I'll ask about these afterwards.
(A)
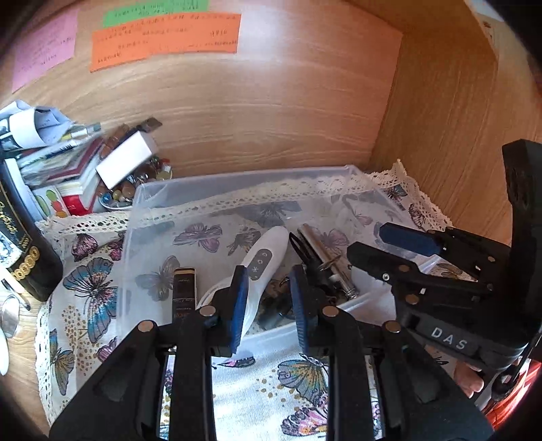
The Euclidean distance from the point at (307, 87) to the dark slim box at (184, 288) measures 32.4 centimetres.
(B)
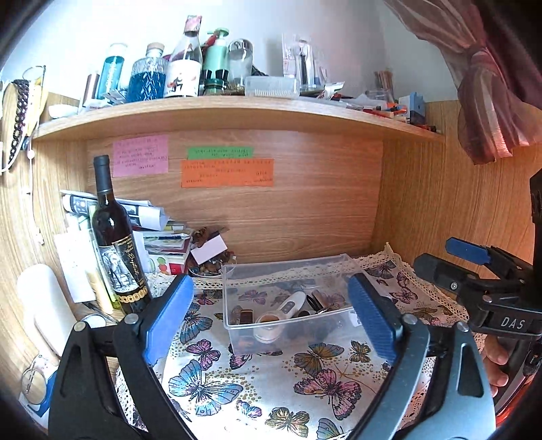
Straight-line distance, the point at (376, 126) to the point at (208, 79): 26.3 centimetres.
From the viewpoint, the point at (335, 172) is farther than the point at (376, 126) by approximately 22.9 centimetres.
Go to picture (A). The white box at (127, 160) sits 18.9 centimetres from the camera.
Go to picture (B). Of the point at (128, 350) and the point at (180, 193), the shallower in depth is the point at (128, 350).
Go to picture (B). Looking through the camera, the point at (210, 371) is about 22.0 centimetres away.
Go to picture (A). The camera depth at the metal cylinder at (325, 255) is 21.7 centimetres.
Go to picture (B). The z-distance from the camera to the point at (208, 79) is 24.7 centimetres.
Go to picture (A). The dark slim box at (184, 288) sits 16.7 centimetres from the camera.
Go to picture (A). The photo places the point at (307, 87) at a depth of 28.0 centimetres.
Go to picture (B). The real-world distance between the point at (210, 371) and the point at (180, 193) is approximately 35.9 centimetres.
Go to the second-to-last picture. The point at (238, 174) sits 20.5 centimetres from the camera.
